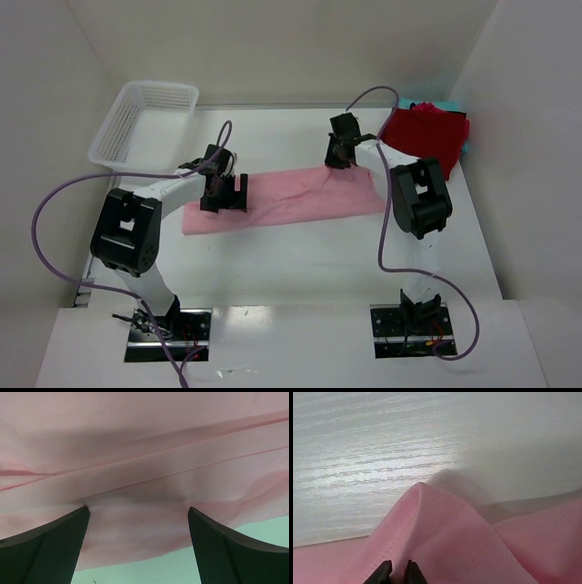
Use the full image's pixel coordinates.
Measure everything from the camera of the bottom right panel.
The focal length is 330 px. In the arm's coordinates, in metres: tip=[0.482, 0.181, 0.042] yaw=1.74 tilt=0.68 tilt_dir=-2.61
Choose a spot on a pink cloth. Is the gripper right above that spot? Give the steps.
Pink cloth: pixel (421, 508)
Where the gripper would land: (406, 560)
Offset right in the picture ≈ 0.005 m
Offset up in the picture ≈ 0.025 m
Picture right, in the arm's axes = (cos(yaw), sin(yaw)) = (cos(1.74), sin(1.74)) = (-0.168, 0.986)
Picture up, in the arm's axes = (-sin(yaw), cos(yaw)) = (-0.986, -0.168)
Move = offset right × picture right + offset up × picture up = 0.005 × (-0.168, 0.986) + 0.025 × (-0.986, -0.168) = (-0.025, 0.001) m
Goal = tip + move = (0.482, 0.181) + (-0.025, 0.001) = (0.457, 0.182) m
Distance to move = √((-0.025)² + 0.001²) = 0.025 m
Lined up (within 0.02 m)? 0.025 ≥ 0.02, so no
